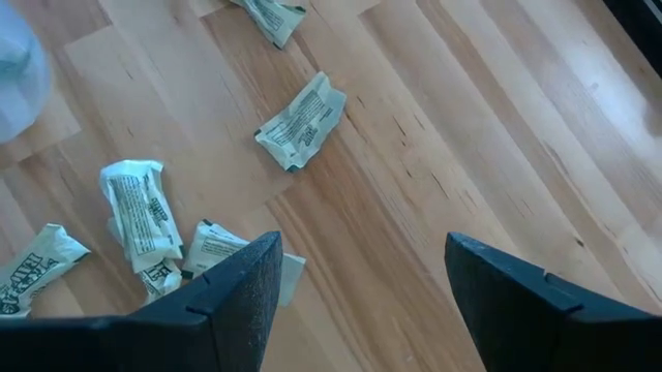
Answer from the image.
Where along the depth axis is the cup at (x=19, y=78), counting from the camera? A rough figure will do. 179 millimeters
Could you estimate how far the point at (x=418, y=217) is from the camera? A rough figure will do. 206 millimeters
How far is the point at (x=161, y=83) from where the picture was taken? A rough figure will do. 194 millimeters
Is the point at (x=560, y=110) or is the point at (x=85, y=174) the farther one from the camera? the point at (x=560, y=110)
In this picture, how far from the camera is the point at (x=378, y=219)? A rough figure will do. 201 millimeters
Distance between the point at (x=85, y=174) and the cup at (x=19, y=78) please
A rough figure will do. 63 millimeters
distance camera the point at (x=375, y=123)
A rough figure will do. 212 millimeters
